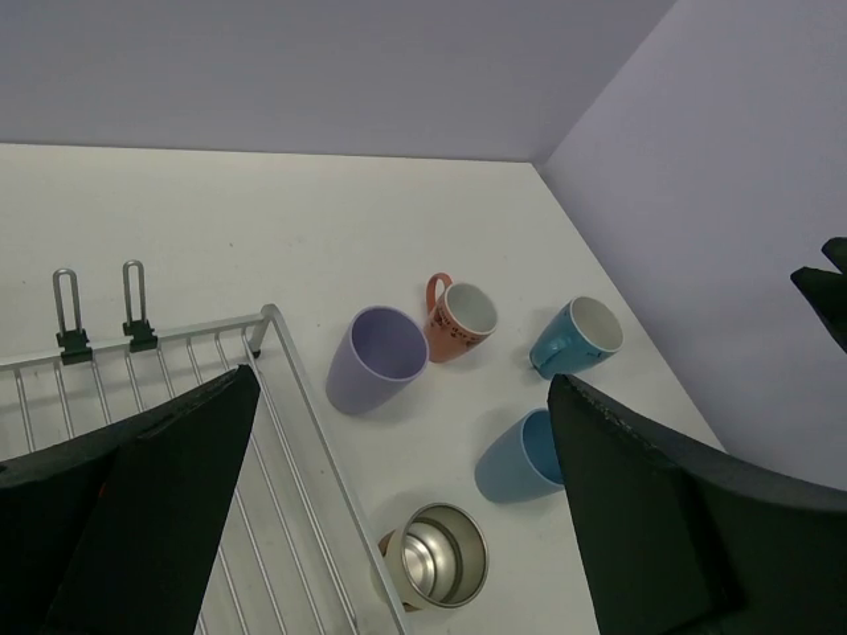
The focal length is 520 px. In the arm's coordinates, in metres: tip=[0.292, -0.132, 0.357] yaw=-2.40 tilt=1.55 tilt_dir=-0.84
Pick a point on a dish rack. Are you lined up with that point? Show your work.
Dish rack: at (298, 568)
Going straight down, the gripper lands at: (218, 594)
Gap right in the image ≈ 0.059 m
Gap up in the image ≈ 0.025 m
Image right, in the arm's axes = (cos(yaw), sin(yaw)) = (cos(-2.40), sin(-2.40)) = (-0.737, -0.675)
Image up, in the arm's axes = (-sin(yaw), cos(yaw)) = (0.675, -0.737)
Move = gap right × image right + gap up × image up = 0.059 × (-0.737, -0.675) + 0.025 × (0.675, -0.737) = (-0.027, -0.058) m
Goal = tip + move = (0.292, -0.132) + (-0.027, -0.058) = (0.265, -0.190) m
Length of the move = √((-0.027)² + (-0.058)²) = 0.064 m
Lined up (within 0.02 m)? 0.064 ≥ 0.02, so no
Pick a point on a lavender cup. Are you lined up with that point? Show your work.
Lavender cup: at (384, 349)
Going straight down, the gripper lands at: (218, 594)
Gap right in the image ≈ 0.099 m
Gap up in the image ≈ 0.221 m
Image right, in the arm's axes = (cos(yaw), sin(yaw)) = (cos(-2.40), sin(-2.40)) = (-0.737, -0.675)
Image up, in the arm's axes = (-sin(yaw), cos(yaw)) = (0.675, -0.737)
Move = gap right × image right + gap up × image up = 0.099 × (-0.737, -0.675) + 0.221 × (0.675, -0.737) = (0.076, -0.230) m
Goal = tip + move = (0.292, -0.132) + (0.076, -0.230) = (0.368, -0.362) m
Length of the move = √(0.076² + (-0.230)²) = 0.242 m
Lined up (within 0.02 m)? 0.242 ≥ 0.02, so no
